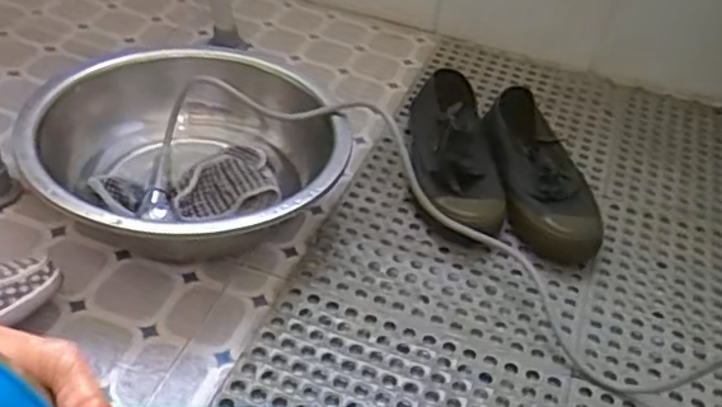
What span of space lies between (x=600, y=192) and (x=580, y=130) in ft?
0.472

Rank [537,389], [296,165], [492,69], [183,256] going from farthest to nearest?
[492,69] > [296,165] > [183,256] > [537,389]

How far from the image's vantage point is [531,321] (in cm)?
74.8

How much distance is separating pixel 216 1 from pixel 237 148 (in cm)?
42.1

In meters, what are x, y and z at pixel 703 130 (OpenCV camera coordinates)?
(0.494, -0.105, 1.083)

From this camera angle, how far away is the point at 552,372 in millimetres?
702

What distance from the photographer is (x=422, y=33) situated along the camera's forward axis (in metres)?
1.212

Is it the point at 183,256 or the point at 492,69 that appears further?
the point at 492,69

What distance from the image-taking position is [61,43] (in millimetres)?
1067

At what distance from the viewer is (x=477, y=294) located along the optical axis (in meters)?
0.764

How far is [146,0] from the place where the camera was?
122.4cm

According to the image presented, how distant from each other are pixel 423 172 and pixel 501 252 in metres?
0.128

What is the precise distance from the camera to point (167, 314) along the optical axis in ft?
2.302

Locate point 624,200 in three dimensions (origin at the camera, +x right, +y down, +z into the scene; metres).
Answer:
(0.324, -0.004, 0.923)

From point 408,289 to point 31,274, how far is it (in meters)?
0.351

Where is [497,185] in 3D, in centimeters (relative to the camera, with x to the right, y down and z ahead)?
(15.7, -2.1, 86.5)

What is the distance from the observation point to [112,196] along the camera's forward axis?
31.15 inches

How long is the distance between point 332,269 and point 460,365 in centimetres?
16.5

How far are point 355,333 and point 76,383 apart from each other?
387 millimetres

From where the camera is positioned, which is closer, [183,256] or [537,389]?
[537,389]

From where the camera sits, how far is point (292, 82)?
0.903 metres

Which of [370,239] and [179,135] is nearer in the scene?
[370,239]

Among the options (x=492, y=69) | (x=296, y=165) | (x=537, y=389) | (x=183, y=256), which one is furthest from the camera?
(x=492, y=69)
